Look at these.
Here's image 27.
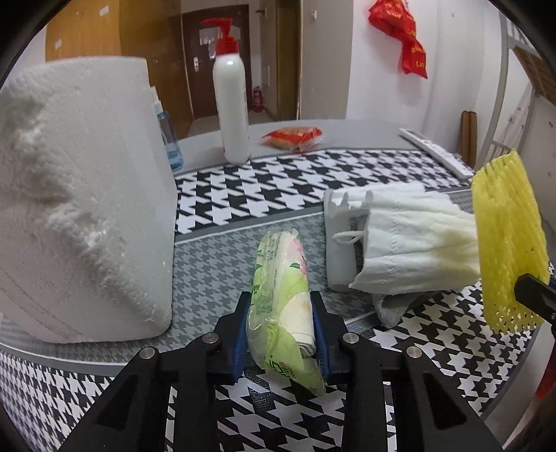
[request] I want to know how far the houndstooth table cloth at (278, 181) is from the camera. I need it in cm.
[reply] 23.5 centimetres.
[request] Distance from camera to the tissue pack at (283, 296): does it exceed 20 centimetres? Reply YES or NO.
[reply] NO.
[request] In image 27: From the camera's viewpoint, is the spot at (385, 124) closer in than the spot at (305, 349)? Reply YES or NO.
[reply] NO.
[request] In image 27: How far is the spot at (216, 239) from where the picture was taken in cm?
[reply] 17.8 centimetres.
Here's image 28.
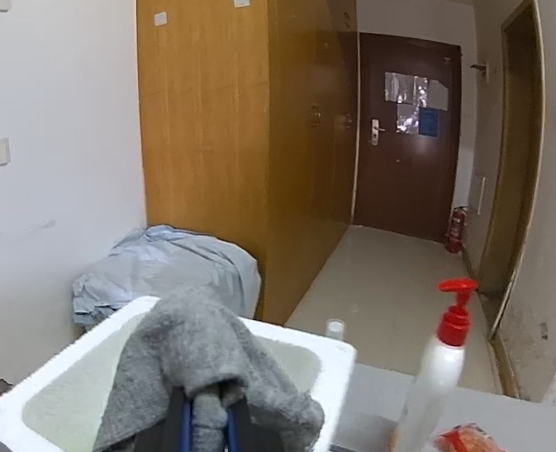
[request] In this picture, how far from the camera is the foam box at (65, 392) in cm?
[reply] 17.8 centimetres.
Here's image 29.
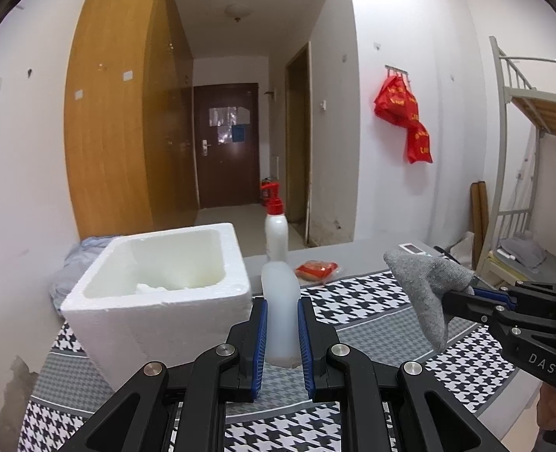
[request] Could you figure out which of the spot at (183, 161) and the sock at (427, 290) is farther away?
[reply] The spot at (183, 161).
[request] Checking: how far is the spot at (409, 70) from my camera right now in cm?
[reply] 121.4 centimetres.
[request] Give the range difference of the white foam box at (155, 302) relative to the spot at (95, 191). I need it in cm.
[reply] -98.5 centimetres.
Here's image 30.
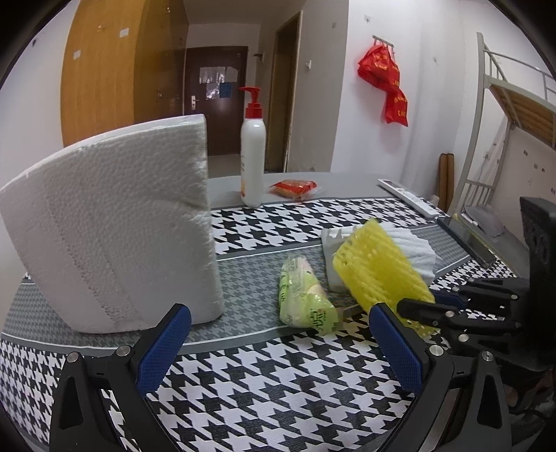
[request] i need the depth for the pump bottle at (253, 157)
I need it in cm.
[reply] 30.5 centimetres.
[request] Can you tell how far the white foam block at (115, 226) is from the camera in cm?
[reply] 9.7 centimetres.
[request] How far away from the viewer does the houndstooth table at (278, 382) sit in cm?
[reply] 13.8 centimetres.
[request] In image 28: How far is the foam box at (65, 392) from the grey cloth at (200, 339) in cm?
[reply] 14.1 centimetres.
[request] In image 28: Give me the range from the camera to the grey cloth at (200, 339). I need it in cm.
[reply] 10.9 centimetres.
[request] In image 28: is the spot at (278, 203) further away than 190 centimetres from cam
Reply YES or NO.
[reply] NO.
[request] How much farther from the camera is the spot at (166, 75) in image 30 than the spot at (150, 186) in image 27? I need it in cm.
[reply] 134.6 centimetres.
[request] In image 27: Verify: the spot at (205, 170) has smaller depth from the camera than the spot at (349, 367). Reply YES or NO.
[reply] NO.
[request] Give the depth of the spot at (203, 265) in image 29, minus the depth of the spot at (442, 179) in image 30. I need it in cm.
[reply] -137.6 centimetres.
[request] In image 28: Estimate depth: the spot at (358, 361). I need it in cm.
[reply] 158.8 centimetres.
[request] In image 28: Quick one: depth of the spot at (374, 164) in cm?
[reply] 364.4 centimetres.
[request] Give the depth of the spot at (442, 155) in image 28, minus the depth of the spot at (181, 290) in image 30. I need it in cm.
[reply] 322.7 centimetres.
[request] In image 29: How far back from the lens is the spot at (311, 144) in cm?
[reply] 207.2 centimetres.
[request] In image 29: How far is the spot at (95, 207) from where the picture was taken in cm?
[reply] 117.3 centimetres.
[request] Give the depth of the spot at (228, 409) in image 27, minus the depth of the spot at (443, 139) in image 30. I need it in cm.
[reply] -139.4 centimetres.
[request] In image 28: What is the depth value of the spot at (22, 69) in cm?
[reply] 87.8 centimetres.
